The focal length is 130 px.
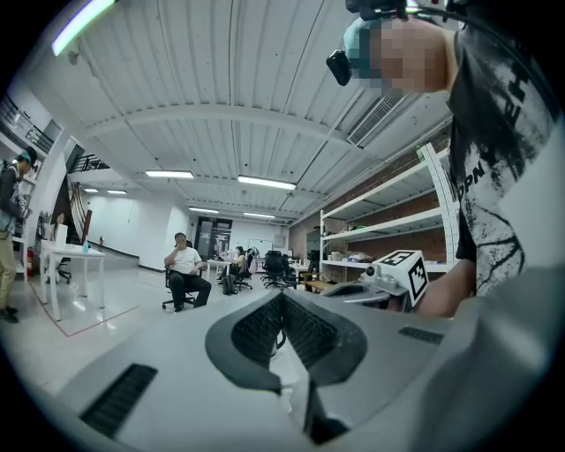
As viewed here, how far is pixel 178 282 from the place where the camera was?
1.563 meters

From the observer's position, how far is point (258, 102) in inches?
52.75

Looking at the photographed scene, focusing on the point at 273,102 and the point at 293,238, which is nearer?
the point at 273,102

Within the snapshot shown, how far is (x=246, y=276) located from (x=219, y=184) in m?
2.655

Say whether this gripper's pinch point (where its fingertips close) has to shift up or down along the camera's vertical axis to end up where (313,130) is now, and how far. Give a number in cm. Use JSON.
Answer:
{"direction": "up", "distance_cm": 133.2}

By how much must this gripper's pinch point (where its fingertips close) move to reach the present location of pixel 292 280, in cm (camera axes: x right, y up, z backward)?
(29.3, -144.2, -335.5)

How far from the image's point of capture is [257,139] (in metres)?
1.998

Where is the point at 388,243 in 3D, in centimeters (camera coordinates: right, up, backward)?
(158.3, -26.2, -164.9)

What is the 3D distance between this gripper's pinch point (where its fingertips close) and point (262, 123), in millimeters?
1953

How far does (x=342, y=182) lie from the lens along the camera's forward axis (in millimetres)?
3045

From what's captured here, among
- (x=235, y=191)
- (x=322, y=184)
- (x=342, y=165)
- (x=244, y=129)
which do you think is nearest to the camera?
(x=244, y=129)

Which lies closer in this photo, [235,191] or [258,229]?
[235,191]

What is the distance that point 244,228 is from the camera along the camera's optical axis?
5.652 m

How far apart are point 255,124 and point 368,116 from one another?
1.530 metres

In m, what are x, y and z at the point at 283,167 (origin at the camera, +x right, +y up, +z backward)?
(0.048, 1.245, -2.703)

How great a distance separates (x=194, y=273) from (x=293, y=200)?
3.561 metres

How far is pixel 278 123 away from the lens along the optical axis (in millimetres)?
1459

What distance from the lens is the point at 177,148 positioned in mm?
2054

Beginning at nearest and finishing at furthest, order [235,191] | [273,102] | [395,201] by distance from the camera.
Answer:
[273,102] → [395,201] → [235,191]

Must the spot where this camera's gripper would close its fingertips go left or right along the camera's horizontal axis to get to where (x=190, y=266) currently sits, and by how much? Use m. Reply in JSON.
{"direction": "left", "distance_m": 1.453}

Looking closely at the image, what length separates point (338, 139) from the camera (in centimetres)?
160.8

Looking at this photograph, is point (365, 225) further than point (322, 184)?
No

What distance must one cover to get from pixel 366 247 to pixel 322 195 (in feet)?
6.978

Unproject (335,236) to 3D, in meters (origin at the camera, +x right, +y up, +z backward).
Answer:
(0.862, -0.169, -2.022)

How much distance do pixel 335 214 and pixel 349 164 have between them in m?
1.100

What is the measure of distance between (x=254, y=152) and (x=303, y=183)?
4.913 feet

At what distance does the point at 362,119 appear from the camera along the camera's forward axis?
137.9 centimetres
